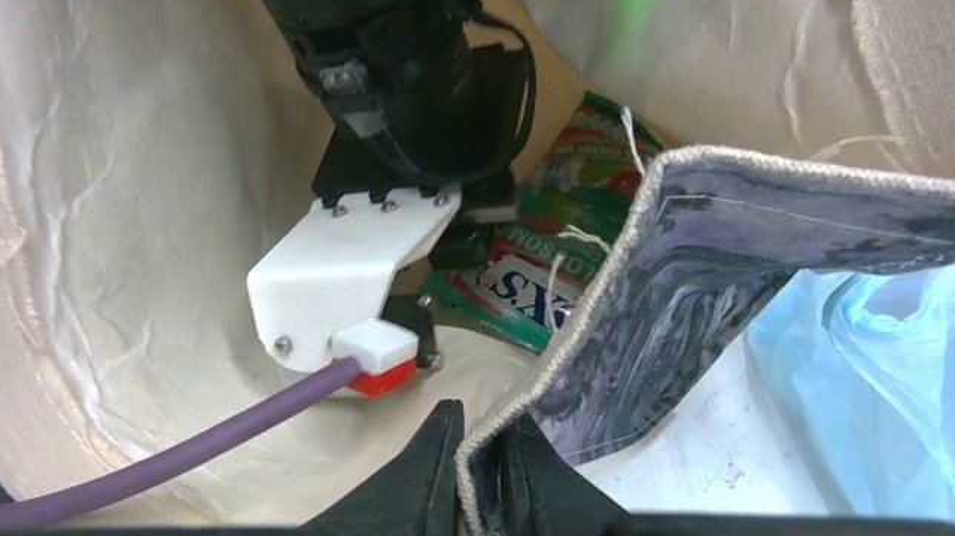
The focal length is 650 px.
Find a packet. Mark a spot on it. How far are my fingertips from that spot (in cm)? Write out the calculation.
Where the fingertips would meet: pixel (481, 422), depth ≈ 14.9 cm
Packet: pixel (575, 195), depth ≈ 34.9 cm
Ahead = object depth - fingertip depth = 34.9 - 14.9 = 20.0 cm
Right of the fingertips ≈ 4.7 cm
Down from the fingertips ≈ -9.8 cm
Straight-line distance = √(ahead² + right² + down²) = √(20.0² + 4.7² + (-9.8)²) = 22.8 cm
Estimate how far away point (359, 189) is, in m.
0.230
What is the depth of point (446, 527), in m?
0.093
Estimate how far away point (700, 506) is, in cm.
37.7
